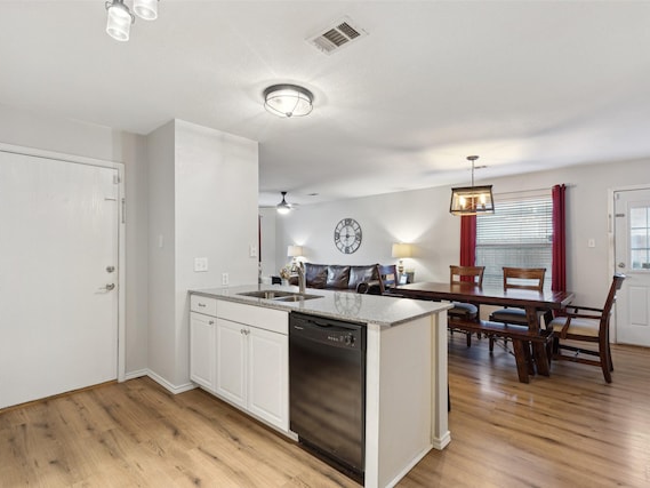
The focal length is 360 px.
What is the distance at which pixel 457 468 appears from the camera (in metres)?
1.99

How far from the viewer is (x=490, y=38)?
1878mm

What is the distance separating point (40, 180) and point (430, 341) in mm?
3289

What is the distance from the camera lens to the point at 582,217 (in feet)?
15.4

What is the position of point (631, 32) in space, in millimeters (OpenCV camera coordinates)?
(1601, -1104, 1790)

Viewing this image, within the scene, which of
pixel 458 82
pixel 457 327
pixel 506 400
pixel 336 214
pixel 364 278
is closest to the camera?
pixel 458 82

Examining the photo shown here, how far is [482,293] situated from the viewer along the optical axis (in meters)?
3.74

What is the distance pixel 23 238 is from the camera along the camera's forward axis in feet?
9.57

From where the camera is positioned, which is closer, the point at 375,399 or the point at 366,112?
the point at 375,399

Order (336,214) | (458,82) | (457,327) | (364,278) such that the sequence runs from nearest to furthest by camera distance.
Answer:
(458,82) < (457,327) < (364,278) < (336,214)

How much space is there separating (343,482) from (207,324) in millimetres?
1655

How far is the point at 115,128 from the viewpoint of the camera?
11.1 ft

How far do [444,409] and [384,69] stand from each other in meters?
2.18

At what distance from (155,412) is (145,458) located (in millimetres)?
647

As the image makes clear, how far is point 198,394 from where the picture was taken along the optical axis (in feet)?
10.1

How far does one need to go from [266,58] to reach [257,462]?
7.81 feet

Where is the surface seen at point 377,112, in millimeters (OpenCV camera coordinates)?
(439, -1089, 2925)

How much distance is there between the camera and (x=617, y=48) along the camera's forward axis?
193cm

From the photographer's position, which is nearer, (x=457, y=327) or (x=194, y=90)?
(x=194, y=90)

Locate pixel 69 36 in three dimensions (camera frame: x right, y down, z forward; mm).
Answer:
(-1362, -1111, 1955)

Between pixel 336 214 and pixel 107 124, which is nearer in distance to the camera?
pixel 107 124

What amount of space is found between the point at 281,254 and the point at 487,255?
5182 mm

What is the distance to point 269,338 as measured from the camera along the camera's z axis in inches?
94.5
